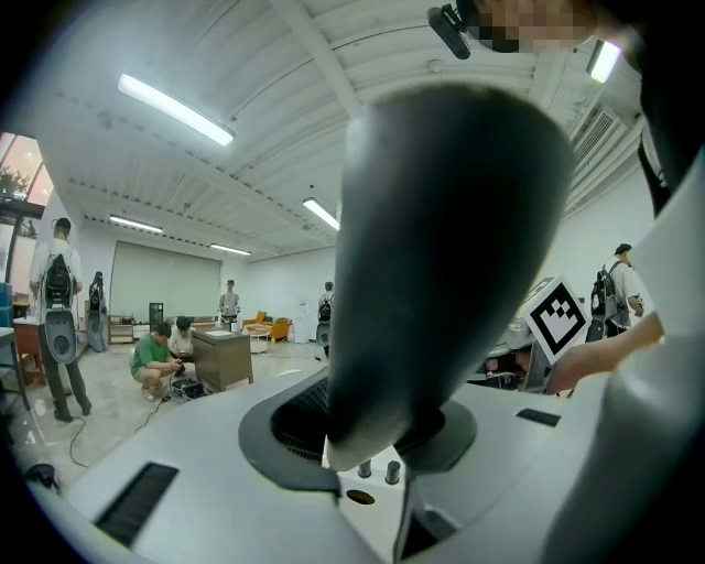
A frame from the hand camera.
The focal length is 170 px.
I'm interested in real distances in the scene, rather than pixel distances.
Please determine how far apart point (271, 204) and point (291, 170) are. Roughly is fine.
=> ~89 cm.
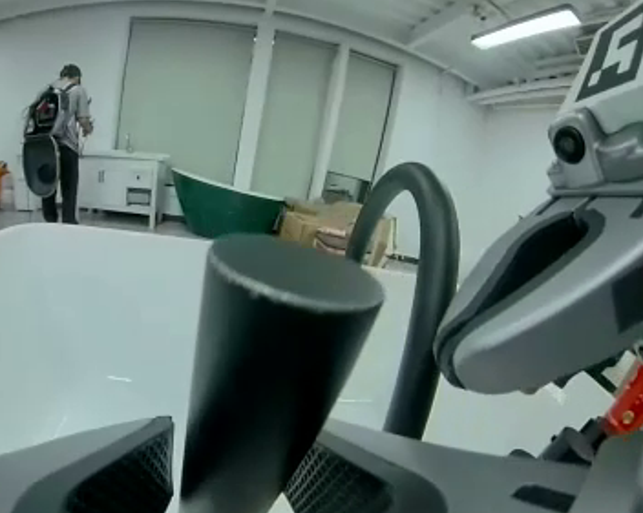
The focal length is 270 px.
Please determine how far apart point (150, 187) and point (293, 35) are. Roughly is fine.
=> ~256 cm.
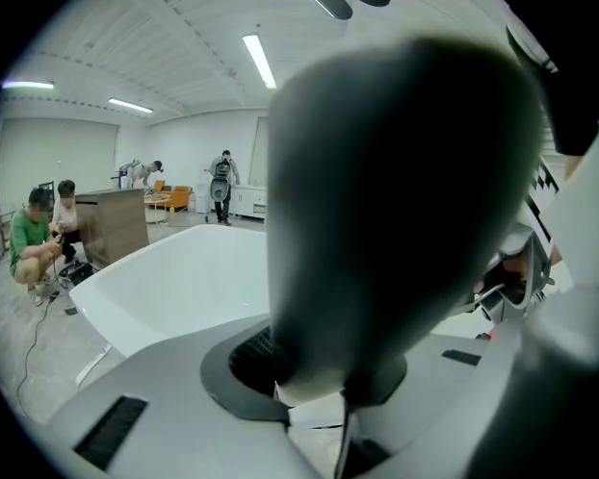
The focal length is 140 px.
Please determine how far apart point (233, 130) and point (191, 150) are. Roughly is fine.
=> ~136 cm.
